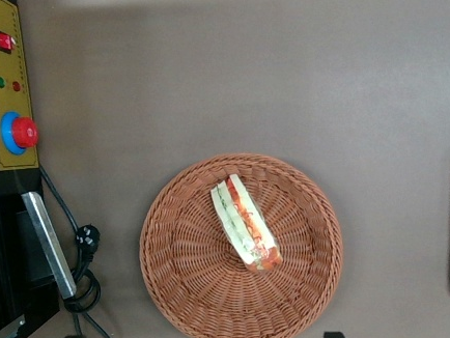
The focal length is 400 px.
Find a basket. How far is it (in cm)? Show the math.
Position in the image: (184, 273)
Edges: (140, 251), (342, 251)
Span in pixels = 342 - 140 = 202 px
Real span ≈ 29.3 cm
Distance = focal length × real span / span in pixels = 400 × 29.3 / 202 = 58.0 cm
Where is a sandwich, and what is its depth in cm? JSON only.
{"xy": [246, 222], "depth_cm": 52.5}
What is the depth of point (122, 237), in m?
0.631
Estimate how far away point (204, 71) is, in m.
0.597
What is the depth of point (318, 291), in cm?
60.1
